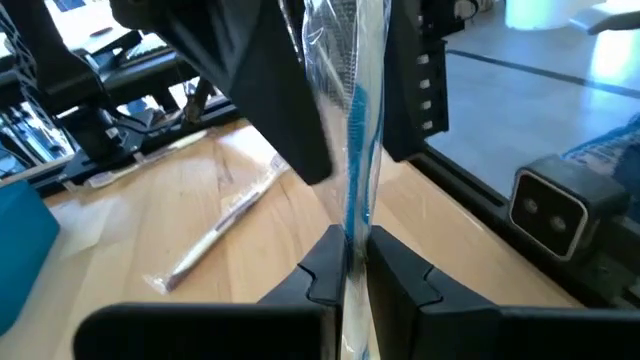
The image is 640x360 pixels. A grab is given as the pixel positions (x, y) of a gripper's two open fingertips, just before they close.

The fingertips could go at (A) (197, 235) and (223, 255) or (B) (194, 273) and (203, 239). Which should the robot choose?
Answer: A

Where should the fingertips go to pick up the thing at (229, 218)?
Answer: [[197, 235], [230, 246]]

